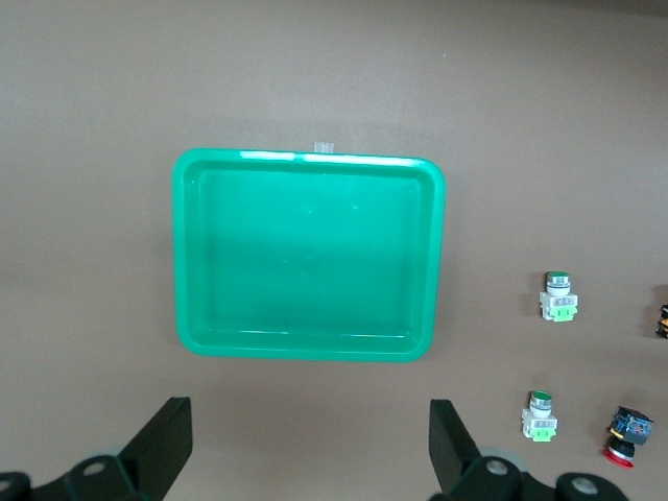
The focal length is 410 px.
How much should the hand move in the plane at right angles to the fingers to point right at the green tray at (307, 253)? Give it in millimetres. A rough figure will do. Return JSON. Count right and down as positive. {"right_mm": -30, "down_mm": -32}
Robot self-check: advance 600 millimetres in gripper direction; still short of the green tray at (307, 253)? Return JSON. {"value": false}
